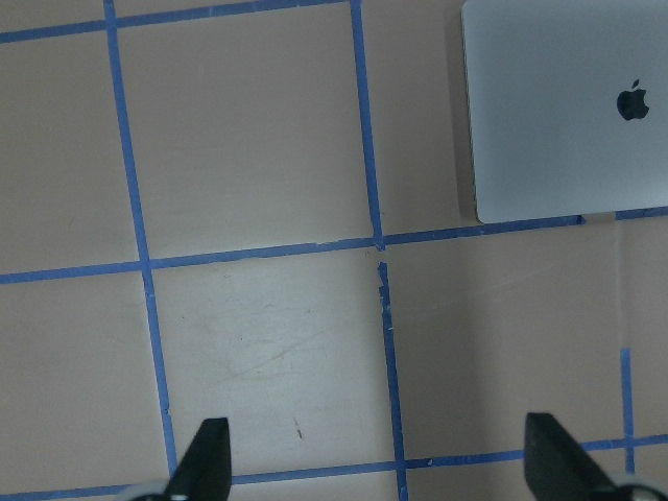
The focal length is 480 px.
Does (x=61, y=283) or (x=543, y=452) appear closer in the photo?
(x=543, y=452)

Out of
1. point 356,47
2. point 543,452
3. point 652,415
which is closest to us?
point 543,452

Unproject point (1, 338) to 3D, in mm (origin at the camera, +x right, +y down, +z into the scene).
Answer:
(-353, 91, 508)

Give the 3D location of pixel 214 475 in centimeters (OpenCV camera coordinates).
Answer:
(-3.2, 5.9, 12.7)

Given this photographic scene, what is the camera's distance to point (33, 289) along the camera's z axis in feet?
1.65

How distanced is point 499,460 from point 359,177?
1.092ft

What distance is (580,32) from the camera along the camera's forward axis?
46.3 centimetres

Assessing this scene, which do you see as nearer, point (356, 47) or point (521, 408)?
point (356, 47)

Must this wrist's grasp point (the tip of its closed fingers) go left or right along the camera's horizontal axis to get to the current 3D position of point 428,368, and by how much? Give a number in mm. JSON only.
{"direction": "right", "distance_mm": 83}

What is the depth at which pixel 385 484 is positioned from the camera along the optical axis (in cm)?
51.8

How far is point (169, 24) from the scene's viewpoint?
47.4cm

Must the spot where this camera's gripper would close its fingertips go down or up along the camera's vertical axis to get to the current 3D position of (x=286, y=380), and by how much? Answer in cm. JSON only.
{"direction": "down", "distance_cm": 7.7}

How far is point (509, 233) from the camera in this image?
48.9 cm

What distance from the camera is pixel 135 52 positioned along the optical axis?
0.48 metres

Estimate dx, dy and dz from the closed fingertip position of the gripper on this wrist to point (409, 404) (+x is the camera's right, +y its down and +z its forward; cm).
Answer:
(6.4, 10.2, 34.9)

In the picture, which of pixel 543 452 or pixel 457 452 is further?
pixel 457 452

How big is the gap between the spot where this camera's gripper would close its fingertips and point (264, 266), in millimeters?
350

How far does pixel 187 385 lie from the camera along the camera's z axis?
1.674ft

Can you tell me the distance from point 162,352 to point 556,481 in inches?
17.87

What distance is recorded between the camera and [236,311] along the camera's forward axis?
50.2cm

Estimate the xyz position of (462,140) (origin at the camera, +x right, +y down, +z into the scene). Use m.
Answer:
(0.125, -0.111, 0.481)

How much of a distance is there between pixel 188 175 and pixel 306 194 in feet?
0.40

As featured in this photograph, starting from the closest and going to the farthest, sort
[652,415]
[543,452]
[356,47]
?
[543,452] → [356,47] → [652,415]

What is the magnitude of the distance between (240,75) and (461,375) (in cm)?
37.8

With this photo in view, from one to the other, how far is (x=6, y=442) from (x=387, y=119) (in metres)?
0.53

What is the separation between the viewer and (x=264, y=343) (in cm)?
50.5

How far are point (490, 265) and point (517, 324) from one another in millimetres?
68
